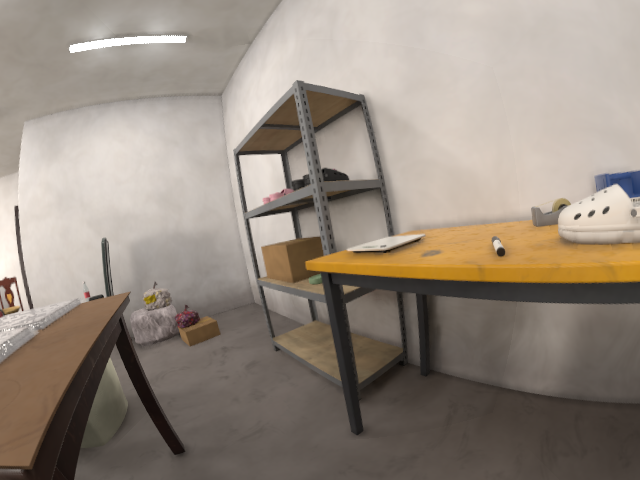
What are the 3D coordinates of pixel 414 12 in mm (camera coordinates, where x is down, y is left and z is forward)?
(-1067, -443, 801)

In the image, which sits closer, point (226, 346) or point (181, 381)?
point (181, 381)

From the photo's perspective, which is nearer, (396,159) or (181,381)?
(396,159)

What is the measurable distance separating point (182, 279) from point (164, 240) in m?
0.504

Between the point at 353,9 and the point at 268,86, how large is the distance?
3.632ft

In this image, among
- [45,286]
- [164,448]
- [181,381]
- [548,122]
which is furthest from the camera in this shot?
[45,286]

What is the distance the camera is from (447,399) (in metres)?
0.898

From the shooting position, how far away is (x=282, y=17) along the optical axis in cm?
158.3

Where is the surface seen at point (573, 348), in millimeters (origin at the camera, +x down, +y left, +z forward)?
(414, -966, 563)

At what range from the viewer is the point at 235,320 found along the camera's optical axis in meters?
2.589

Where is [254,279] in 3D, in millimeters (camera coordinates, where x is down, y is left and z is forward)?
(482, 800, 3027)

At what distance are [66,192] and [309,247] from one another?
114.40 inches

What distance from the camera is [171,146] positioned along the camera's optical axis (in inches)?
103.60

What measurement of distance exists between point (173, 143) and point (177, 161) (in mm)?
249

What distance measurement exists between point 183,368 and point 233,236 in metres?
1.827

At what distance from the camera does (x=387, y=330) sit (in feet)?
4.565

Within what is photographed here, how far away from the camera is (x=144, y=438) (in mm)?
788

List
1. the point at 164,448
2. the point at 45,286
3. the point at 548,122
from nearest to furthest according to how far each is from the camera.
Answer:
the point at 548,122 → the point at 164,448 → the point at 45,286

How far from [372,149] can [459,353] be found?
3.627 ft

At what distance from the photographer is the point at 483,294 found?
1.324 feet

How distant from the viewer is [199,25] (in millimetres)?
1573

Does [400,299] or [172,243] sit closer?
[400,299]

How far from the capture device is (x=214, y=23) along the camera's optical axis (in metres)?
1.615
